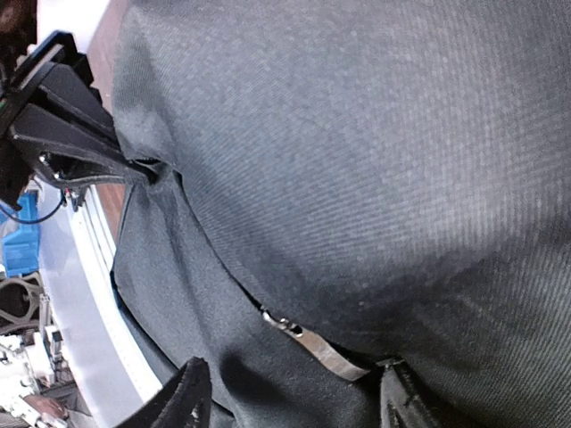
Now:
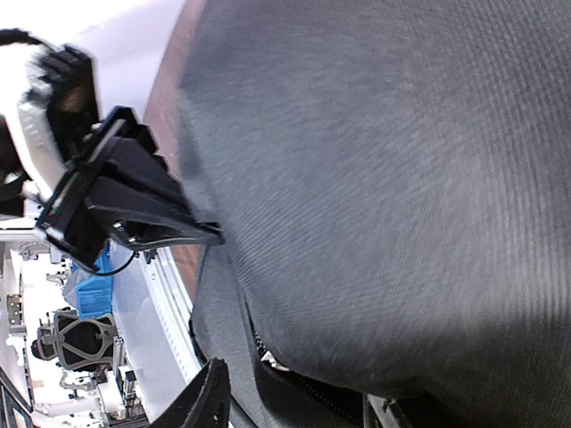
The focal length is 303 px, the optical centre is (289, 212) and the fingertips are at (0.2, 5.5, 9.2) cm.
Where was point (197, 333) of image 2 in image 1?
[120, 284]
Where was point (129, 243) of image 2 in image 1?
[53, 180]
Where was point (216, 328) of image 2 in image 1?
[140, 276]
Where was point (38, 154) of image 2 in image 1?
out of view
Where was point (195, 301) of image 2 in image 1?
[118, 249]
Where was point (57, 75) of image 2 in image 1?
out of view
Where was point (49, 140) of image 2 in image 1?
out of view
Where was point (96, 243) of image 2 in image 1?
[19, 180]
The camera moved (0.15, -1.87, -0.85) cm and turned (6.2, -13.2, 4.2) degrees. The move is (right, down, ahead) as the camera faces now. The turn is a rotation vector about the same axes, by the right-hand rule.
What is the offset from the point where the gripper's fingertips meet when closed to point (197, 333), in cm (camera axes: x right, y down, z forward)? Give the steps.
In image 1: (120, 284)
Lens distortion: too large to triangulate
Depth ≈ 19.8 cm
Right of the camera ≈ -6.6 cm
Down from the camera ≈ 8.7 cm
Offset = (right, down, depth) - fingertips = (-6.6, 8.7, 19.8) - (0.2, 5.5, 9.2) = (-6.8, 3.2, 10.6) cm
Would the fingertips close on that exact spot? no
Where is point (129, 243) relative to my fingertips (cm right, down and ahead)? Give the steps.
In image 1: (53, 180)
Lens distortion: too large to triangulate
Depth ≈ 17.6 cm
Right of the camera ≈ -10.3 cm
Down from the camera ≈ 2.0 cm
Offset = (right, down, depth) - fingertips = (-10.3, 2.0, 17.6) - (0.2, 5.5, 9.2) = (-10.5, -3.5, 8.4) cm
Would the fingertips close on that exact spot? no
